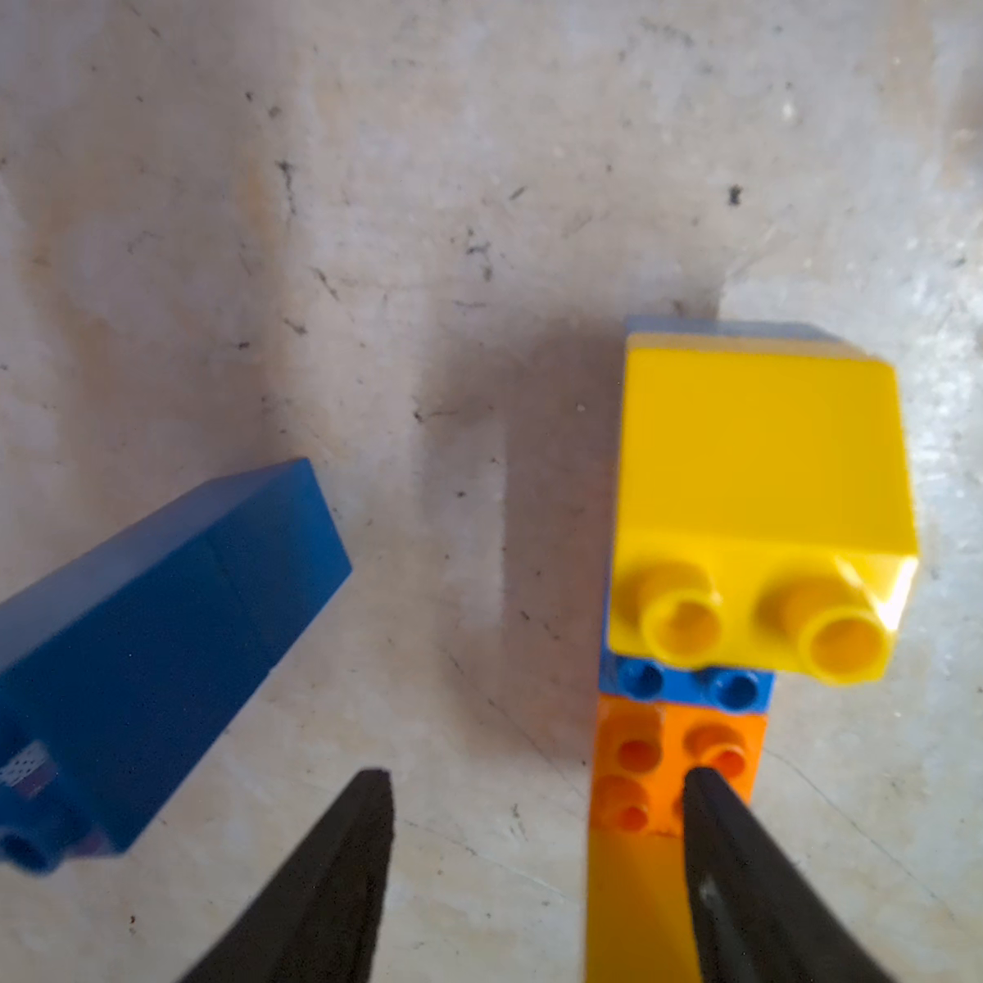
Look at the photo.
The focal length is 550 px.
Suppose a person claims the yellow brick at pixel (766, 530) is closer to the lens than the tall blue lego brick at pixel (733, 690). Is that person right or wrong? Answer: right
To place a cup beside the tall blue plastic brick at pixel (45, 725) on the side away from the tall blue lego brick at pixel (733, 690), should it go right or left of the tall blue plastic brick at pixel (45, 725) in the image? Answer: left
If the picture were mirrored horizontally, on which side of the tall blue plastic brick at pixel (45, 725) would the tall blue lego brick at pixel (733, 690) show up, left or right? Answer: left
Viewed upside down, would the yellow brick at pixel (766, 530) look lower in the photo than the tall blue plastic brick at pixel (45, 725)? Answer: yes
